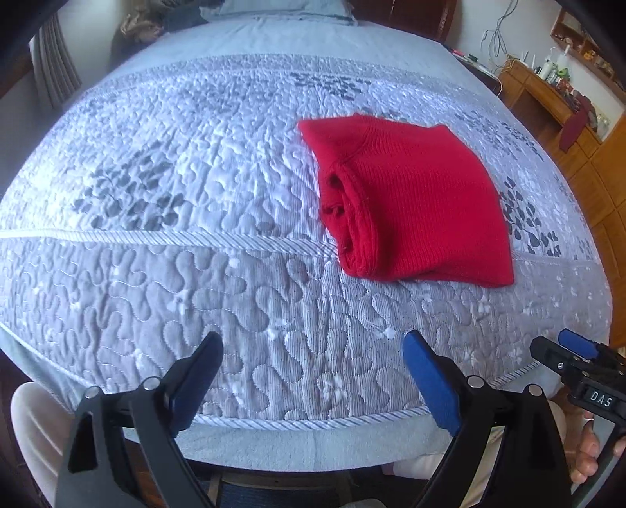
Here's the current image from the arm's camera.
Input: In this picture, how far from the camera is the quilted bed at 195,274?
Output: 196 millimetres.
Input: camera to point 209,217 distance pls
Output: 224 millimetres.
Input: Given the folded red knit garment at 414,203 and point 189,143, return the one farther from the camera.
Output: Point 189,143.
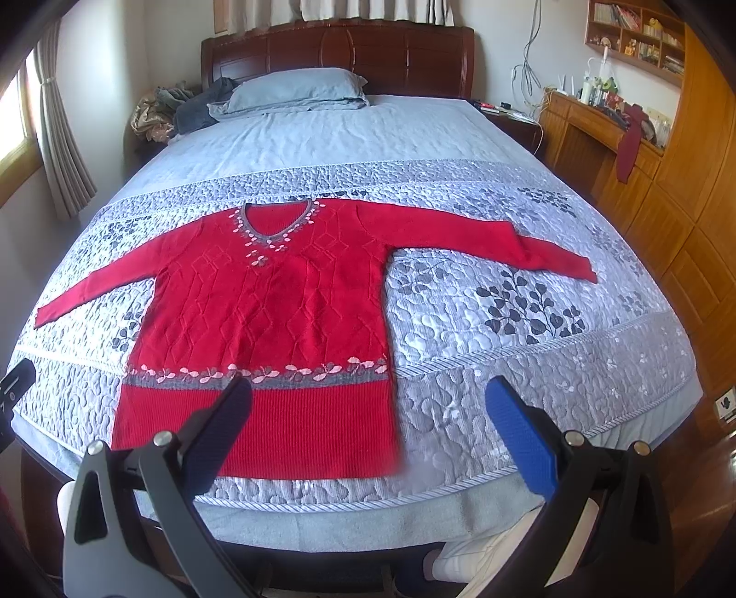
Input: In this picture, how far from the camera is the red sweater at 275,299?
Output: 418 millimetres.
Input: camera to the blue pillow at 294,88 distance pls
Output: 1108 millimetres.
Input: Given point 370,520 and the quilted grey-blue bedspread at 460,322, return the one farther from the camera.
Output: The quilted grey-blue bedspread at 460,322.
